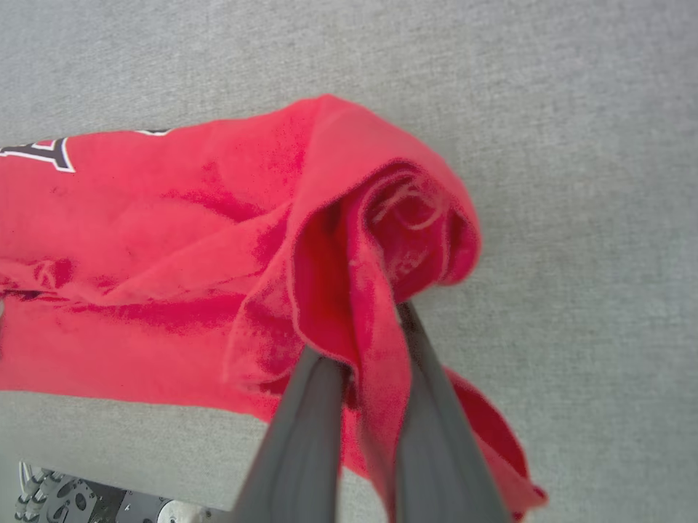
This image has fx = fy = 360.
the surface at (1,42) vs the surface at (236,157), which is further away The surface at (1,42)
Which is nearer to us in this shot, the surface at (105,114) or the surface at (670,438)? The surface at (670,438)
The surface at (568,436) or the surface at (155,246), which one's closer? The surface at (568,436)
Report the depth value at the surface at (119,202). 7.4 in
